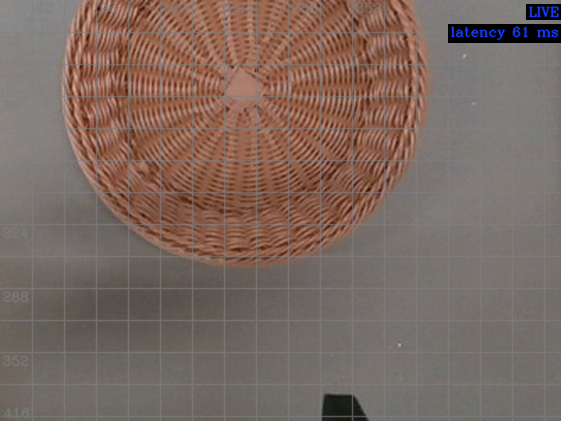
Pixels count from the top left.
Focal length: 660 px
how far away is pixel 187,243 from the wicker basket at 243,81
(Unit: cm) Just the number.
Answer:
14.7
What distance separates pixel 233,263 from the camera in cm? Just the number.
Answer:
55.2
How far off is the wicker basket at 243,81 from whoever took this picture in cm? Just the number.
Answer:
56.1
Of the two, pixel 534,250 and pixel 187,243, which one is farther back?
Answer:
pixel 534,250
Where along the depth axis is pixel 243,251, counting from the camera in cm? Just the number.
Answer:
55.9
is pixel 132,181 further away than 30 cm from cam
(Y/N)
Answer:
Y
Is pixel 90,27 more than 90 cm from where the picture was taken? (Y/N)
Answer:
N
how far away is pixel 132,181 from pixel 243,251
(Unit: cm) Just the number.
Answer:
11.3
